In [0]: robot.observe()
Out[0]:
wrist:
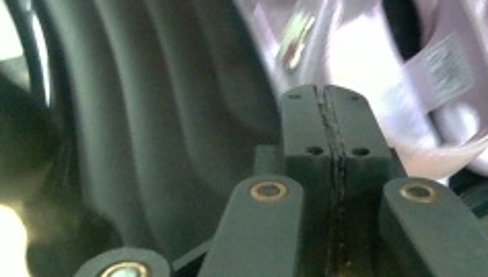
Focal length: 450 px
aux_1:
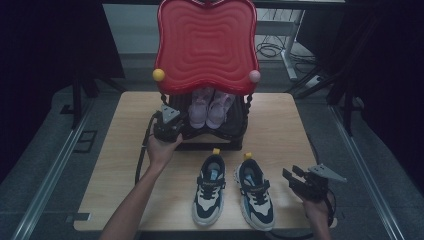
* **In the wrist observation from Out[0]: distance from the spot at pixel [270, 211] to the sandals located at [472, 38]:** 105 millimetres
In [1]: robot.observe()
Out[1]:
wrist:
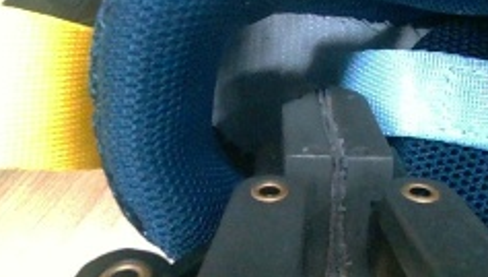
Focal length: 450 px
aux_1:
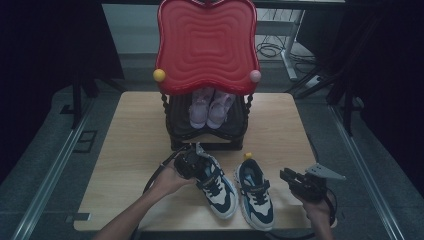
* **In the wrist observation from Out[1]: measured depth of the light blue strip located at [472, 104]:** 118 millimetres
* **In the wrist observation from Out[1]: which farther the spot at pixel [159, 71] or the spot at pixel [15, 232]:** The spot at pixel [15, 232]
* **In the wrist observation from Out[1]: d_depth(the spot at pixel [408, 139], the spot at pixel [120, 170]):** 27 millimetres
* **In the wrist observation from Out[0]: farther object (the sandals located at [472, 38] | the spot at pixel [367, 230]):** The sandals located at [472, 38]
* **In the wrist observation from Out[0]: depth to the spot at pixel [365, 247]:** 88 millimetres
